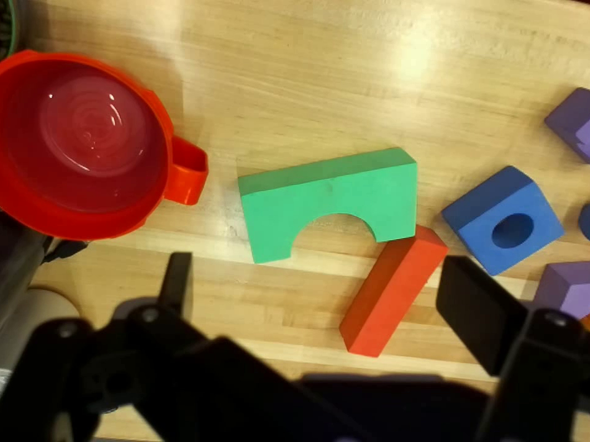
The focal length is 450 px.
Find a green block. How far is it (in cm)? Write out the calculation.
Pixel: (361, 185)
Edges: (245, 219), (416, 190)
Size in pixels = √((416 - 245)² + (219 - 190)²) = 173 px
True size ≈ 15.2 cm
Depth = focal length · true size / size in pixels = 450 · 15.2 / 173 = 39.5 cm
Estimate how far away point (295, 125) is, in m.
0.397
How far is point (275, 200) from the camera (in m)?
0.393
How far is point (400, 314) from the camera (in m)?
0.464
